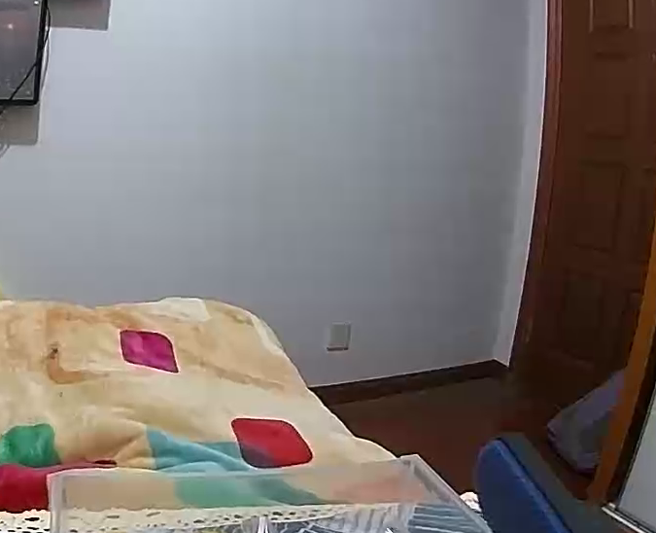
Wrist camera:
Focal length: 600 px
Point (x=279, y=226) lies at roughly 1.842 metres from the camera.
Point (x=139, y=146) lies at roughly 1.555 metres from the camera.
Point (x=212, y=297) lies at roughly 1.777 metres from the camera.
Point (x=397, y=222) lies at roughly 2.088 metres from the camera.
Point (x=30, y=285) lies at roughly 1.474 metres from the camera.
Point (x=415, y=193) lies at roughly 2.105 metres from the camera.
